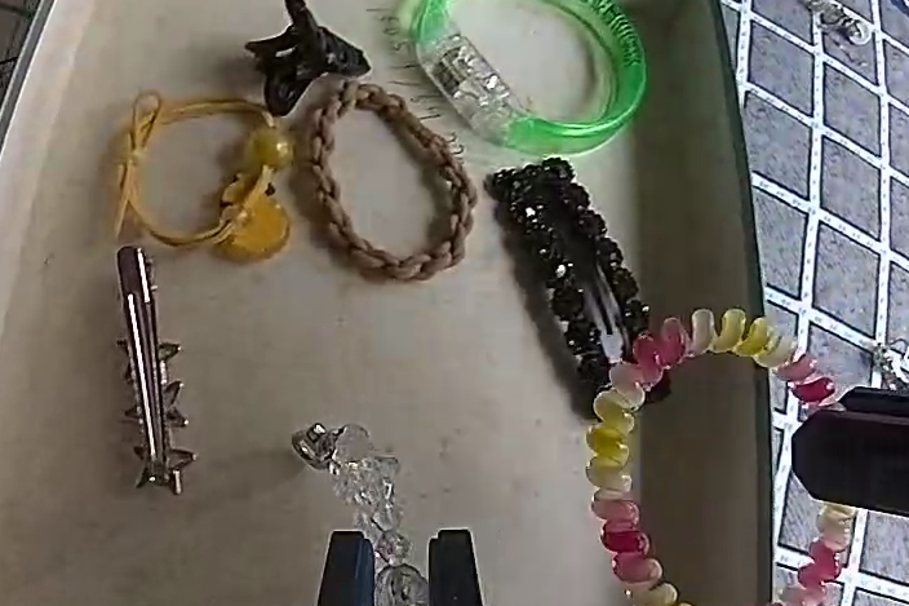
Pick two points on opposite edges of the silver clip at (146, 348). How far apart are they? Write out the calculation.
Real span ≈ 6.4 cm
Opposite edges: (131, 246), (167, 487)
Span in pixels = √((167 − 131)² + (487 − 246)²) = 244 px
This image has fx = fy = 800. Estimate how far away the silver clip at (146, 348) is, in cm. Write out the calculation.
Distance from the camera = focal length × real span / span in pixels = 800 × 6.4 / 244 = 21.0 cm
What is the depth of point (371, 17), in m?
0.251
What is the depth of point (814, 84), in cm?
29.9
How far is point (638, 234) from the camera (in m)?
0.250
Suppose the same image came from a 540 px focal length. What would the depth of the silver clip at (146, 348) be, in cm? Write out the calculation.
Distance from the camera = focal length × real span / span in pixels = 540 × 6.4 / 244 = 14.2 cm
